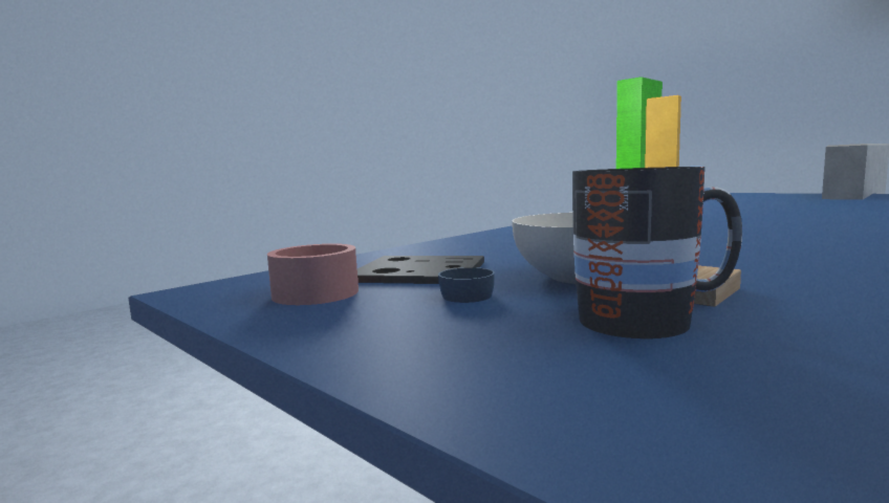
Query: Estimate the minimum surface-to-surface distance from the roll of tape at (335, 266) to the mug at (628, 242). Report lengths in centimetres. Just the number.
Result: 23
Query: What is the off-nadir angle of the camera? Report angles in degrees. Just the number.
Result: 81
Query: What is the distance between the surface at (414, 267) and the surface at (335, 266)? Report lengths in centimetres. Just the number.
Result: 13
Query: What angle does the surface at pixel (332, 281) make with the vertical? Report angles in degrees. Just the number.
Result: 0
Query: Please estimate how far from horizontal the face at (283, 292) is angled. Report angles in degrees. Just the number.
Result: 90
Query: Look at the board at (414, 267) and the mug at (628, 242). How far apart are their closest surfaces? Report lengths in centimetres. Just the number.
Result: 16
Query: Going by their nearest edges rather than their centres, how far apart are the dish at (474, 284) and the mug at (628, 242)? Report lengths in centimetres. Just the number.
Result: 9
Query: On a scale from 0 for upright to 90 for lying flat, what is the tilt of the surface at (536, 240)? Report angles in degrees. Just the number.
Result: 8
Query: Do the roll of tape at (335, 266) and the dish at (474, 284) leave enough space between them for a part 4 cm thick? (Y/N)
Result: Y
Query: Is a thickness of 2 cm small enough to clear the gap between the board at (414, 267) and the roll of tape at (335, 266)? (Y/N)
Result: N
